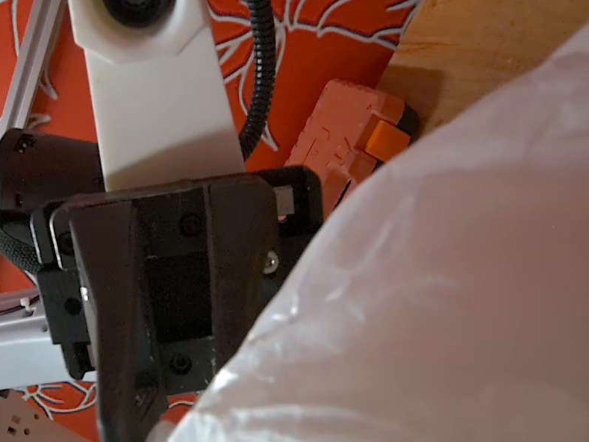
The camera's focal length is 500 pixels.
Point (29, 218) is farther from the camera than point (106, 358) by 10 cm.
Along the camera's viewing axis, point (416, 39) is 67 cm out.
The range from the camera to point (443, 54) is 60 cm.
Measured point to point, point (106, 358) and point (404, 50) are 63 cm apart.
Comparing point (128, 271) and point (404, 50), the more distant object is point (404, 50).
